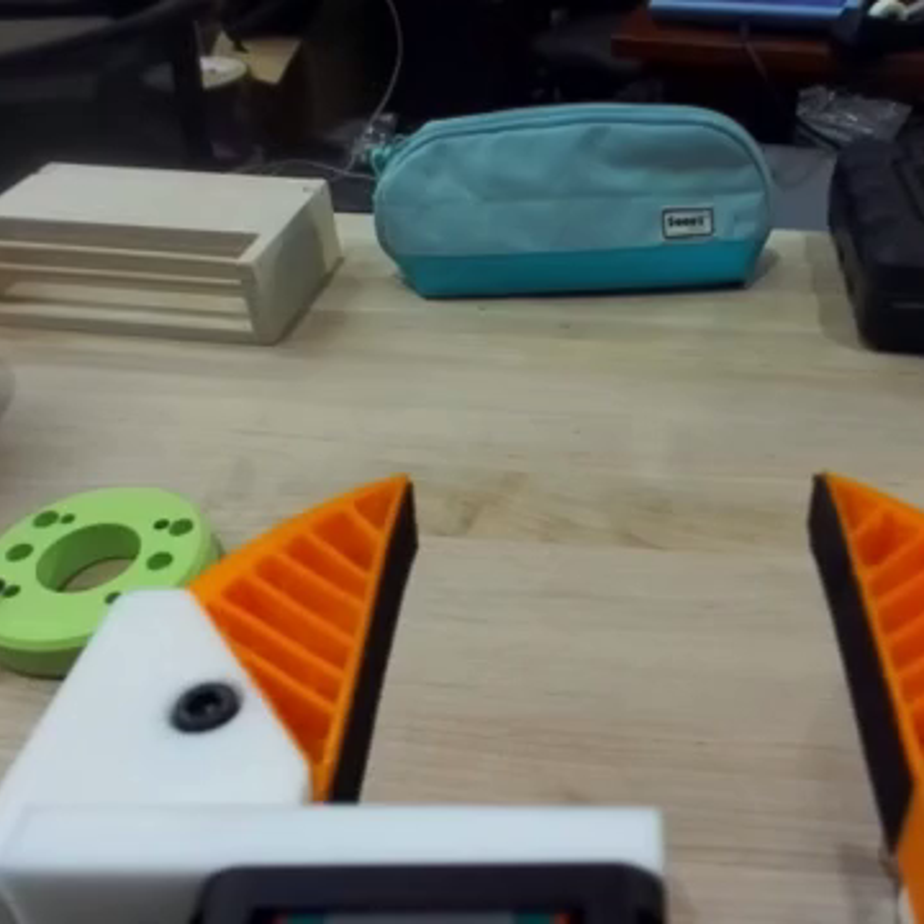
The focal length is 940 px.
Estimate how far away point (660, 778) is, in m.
0.316
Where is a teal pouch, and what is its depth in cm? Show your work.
Position in the image: (576, 196)
Endpoints: (373, 207), (773, 190)
Apparent size = √((773 - 373)² + (207 - 190)²) = 400 px
Actual size ≈ 23.8 cm
Depth = focal length × actual size / apparent size = 940 × 23.8 / 400 = 55.9 cm
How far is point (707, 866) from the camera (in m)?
0.293
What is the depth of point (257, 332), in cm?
51.7
